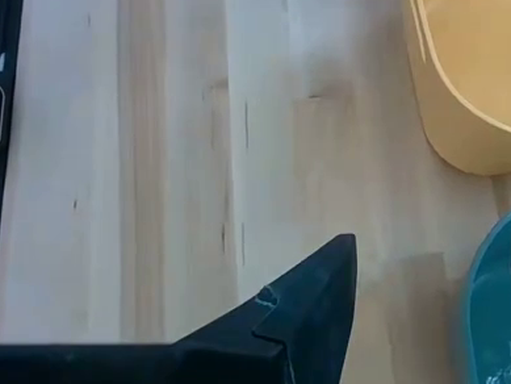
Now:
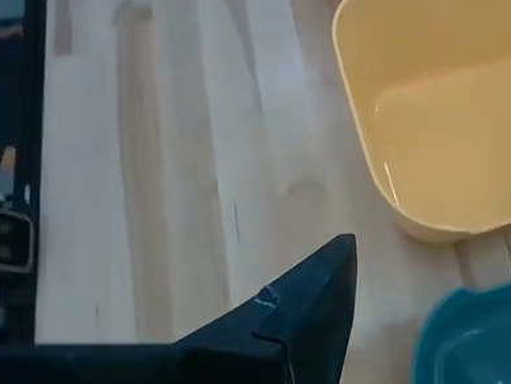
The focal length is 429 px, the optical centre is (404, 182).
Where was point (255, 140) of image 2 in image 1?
[276, 34]
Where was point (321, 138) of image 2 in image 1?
[352, 42]
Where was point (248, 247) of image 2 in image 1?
[258, 153]
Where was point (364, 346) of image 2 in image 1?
[382, 278]
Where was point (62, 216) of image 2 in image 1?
[42, 92]
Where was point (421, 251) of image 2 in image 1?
[455, 181]
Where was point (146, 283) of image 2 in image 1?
[136, 179]
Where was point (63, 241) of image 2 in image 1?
[42, 121]
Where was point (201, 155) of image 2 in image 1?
[212, 44]
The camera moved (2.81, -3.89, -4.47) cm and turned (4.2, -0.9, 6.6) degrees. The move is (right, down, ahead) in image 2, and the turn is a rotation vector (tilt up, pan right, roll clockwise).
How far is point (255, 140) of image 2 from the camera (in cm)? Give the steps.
Match in image 1: (276, 34)
Lens distortion: small
With the camera's turn undone = (276, 34) rotated by (-4.2, 0.9, -6.6) degrees = (272, 84)
Parallax in y = 84 - 140 = -56 px
Pixels from centre = 84 - 182 = -98 px
Depth = (focal length · move down - pixels from centre · move ahead) / parallax = (429 · (-3.89) - (-98) · (-4.47)) / (-56) = (-1668.81 - 438.06) / (-56) = -2106.87 / (-56) = 37.6 cm
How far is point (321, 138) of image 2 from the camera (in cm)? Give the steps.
Match in image 1: (352, 42)
Lens distortion: small
With the camera's turn undone = (352, 42) rotated by (-4.2, 0.9, -6.6) degrees = (346, 83)
Parallax in y = 83 - 138 = -55 px
Pixels from centre = 83 - 182 = -99 px
Depth = (focal length · move down - pixels from centre · move ahead) / parallax = (429 · (-3.89) - (-99) · (-4.47)) / (-55) = (-1668.81 - 442.53) / (-55) = -2111.34 / (-55) = 38.4 cm
